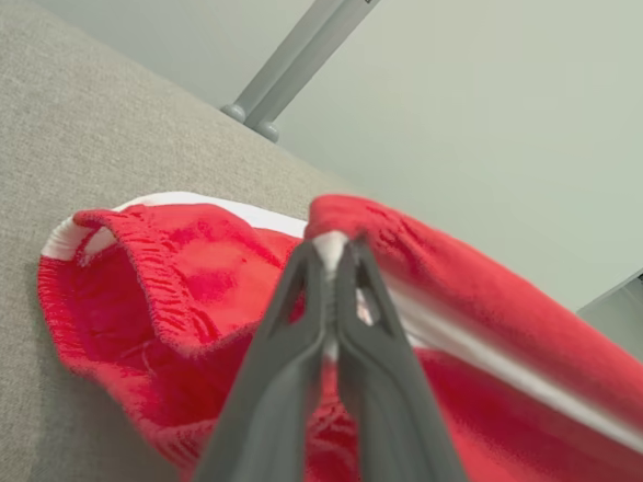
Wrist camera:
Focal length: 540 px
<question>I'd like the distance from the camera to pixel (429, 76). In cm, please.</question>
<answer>Its depth is about 76.8 cm.</answer>
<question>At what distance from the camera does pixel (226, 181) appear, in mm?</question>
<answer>Looks like 355 mm.</answer>
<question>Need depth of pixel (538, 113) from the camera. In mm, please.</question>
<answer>Roughly 852 mm.</answer>
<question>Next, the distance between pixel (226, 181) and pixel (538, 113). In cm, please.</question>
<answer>About 66.6 cm apart.</answer>
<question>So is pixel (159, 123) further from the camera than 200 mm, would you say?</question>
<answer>Yes.</answer>
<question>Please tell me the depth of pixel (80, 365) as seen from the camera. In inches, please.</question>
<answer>7.6 in.</answer>
